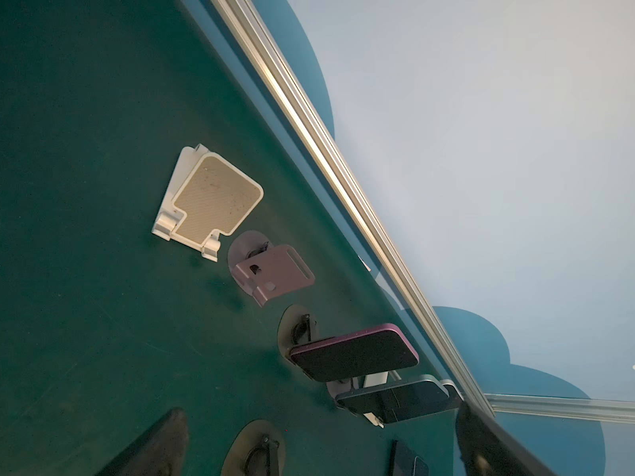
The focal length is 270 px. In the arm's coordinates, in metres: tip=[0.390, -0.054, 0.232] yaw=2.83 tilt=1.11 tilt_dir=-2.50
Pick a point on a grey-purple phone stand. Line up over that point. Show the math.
Grey-purple phone stand: pixel (271, 271)
Spot straight below the gripper: (120, 392)
Offset right in the picture ~ 0.105 m
Offset up in the picture ~ 0.112 m
Picture right, in the arm's axes = (cos(yaw), sin(yaw)) = (cos(2.83), sin(2.83)) = (-0.952, 0.307)
Picture up, in the arm's axes = (-sin(yaw), cos(yaw)) = (-0.307, -0.952)
Move = offset right * picture right + offset up * picture up = 0.105 * (-0.952, 0.307) + 0.112 * (-0.307, -0.952) = (-0.134, -0.074) m
Goal = tip + move = (0.390, -0.054) + (-0.134, -0.074) = (0.256, -0.128) m
Length of the move = sqrt((-0.134)**2 + (-0.074)**2) = 0.153 m
Already lined up (within 0.02 m)? 0.153 >= 0.02, so no
